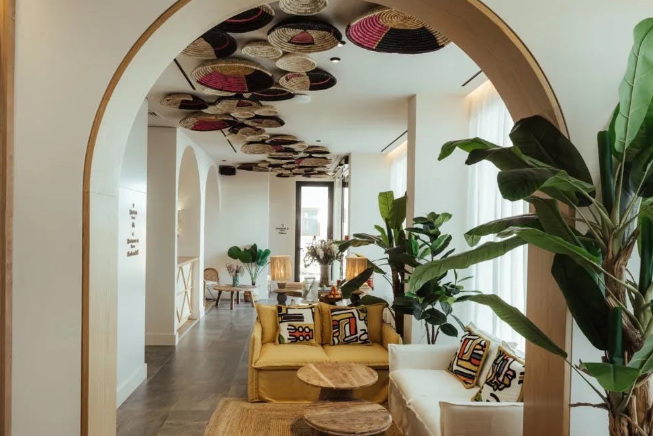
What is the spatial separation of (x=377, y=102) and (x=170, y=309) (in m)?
3.86

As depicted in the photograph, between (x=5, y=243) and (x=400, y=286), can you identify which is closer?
(x=5, y=243)

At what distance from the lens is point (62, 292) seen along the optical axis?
185 centimetres

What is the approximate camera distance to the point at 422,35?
3.19m

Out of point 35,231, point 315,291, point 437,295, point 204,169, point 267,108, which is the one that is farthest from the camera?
point 204,169

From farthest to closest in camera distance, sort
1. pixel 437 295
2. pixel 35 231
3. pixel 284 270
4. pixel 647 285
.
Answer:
pixel 284 270 > pixel 437 295 > pixel 35 231 > pixel 647 285

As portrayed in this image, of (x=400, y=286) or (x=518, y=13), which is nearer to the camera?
(x=518, y=13)

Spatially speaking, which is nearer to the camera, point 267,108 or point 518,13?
point 518,13

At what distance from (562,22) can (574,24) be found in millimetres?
48

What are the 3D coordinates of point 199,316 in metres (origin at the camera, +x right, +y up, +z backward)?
(-2.31, -1.79, -8.52)

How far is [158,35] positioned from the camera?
193 centimetres

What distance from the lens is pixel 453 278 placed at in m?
4.64

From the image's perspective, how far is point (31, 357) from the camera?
184cm

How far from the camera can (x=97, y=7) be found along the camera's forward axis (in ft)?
6.12

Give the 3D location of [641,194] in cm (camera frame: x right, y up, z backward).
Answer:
(101, 8, -160)

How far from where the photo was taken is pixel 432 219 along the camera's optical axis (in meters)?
4.15

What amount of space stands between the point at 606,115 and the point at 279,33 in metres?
2.02

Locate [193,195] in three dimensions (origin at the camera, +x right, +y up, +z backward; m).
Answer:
(-2.36, 0.40, -8.32)

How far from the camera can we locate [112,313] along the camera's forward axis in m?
2.10

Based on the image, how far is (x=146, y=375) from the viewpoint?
516 cm

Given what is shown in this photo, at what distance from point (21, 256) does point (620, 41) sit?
8.20 feet

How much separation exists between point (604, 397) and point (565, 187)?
0.76m

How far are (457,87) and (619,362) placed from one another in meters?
3.62
